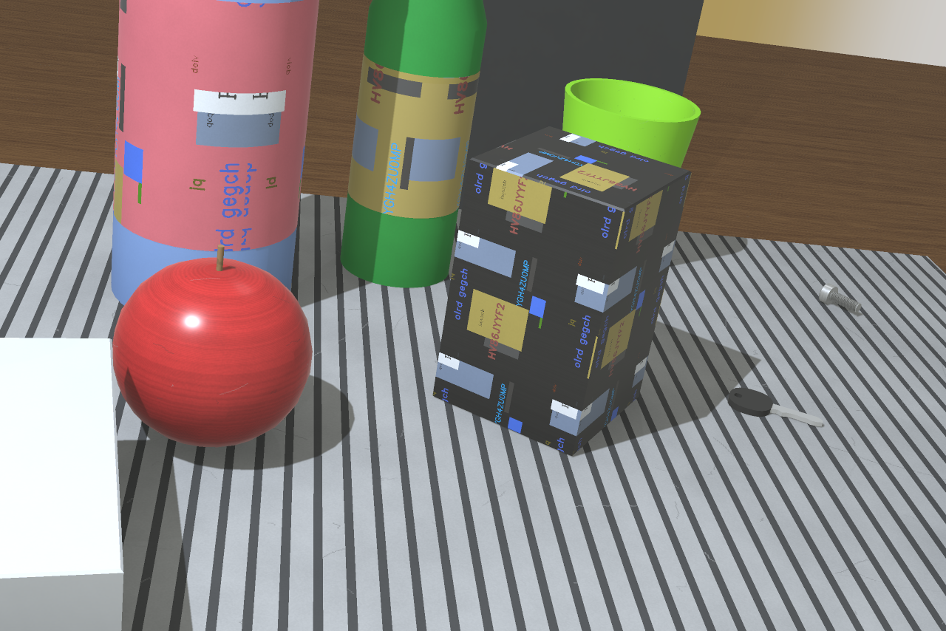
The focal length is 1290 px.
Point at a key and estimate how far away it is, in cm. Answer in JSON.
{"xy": [765, 406], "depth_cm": 61.5}
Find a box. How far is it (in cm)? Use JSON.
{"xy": [557, 284], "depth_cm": 52.9}
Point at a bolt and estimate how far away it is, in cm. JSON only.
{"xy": [834, 295], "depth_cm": 74.2}
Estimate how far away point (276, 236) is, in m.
0.608
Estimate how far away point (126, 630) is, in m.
0.415
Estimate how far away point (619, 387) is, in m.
0.578
